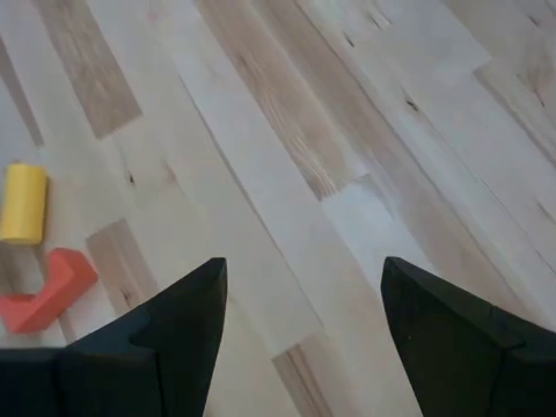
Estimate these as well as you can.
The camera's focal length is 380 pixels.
Q1. So how far away from us is the yellow cylindrical block at pixel (26, 181) in this picture in meters?
A1. 0.295

Q2. What's the camera depth reading for the orange curved block at pixel (28, 312) in meters?
A2. 0.262

Q3. The yellow cylindrical block at pixel (26, 181) — real length in meters?
A3. 0.061

Q4. Find the distance between the yellow cylindrical block at pixel (26, 181) and the orange curved block at pixel (28, 312). (Unit: meters)
A4. 0.103

